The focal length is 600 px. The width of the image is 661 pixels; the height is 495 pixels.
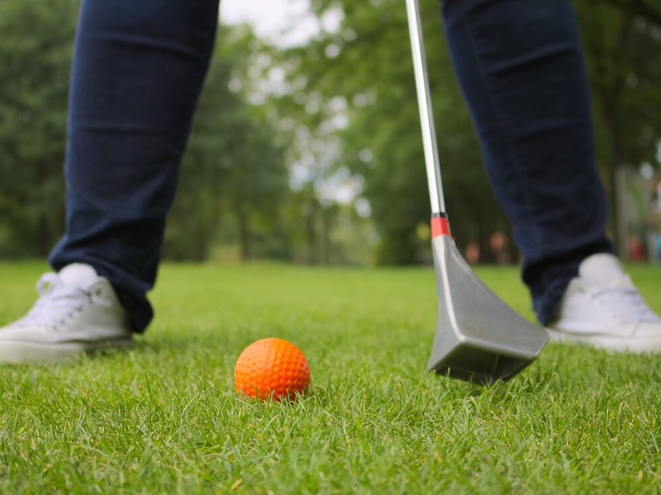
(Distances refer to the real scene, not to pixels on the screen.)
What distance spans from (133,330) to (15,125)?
1996cm

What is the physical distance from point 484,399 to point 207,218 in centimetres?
2999

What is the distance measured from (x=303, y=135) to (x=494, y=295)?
103 feet

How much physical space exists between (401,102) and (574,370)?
51.8ft

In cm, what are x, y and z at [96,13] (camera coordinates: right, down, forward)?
(-71, -71, 181)

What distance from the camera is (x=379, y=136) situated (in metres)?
17.7

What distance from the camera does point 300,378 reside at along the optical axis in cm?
131

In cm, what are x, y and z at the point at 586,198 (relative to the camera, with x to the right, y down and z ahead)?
(82, -16, 193)

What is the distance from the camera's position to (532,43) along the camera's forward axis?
1862mm

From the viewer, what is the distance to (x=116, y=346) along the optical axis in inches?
76.5

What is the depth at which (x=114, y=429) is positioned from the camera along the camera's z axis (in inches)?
41.8

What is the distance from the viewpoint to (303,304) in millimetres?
4505

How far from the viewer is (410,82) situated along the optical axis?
13627 millimetres

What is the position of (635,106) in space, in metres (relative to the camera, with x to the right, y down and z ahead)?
(7.55, -3.51, 15.05)

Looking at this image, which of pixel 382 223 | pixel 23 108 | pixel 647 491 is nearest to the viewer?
pixel 647 491

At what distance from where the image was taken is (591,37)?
1164cm

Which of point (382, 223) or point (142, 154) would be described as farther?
point (382, 223)

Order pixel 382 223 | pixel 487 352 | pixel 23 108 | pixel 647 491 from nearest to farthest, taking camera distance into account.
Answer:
pixel 647 491 < pixel 487 352 < pixel 23 108 < pixel 382 223

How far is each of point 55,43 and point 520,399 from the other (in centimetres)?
2178

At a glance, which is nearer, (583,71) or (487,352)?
(487,352)

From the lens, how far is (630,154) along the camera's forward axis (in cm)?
1821

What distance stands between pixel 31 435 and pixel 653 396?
1.24m

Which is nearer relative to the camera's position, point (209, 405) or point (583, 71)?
point (209, 405)
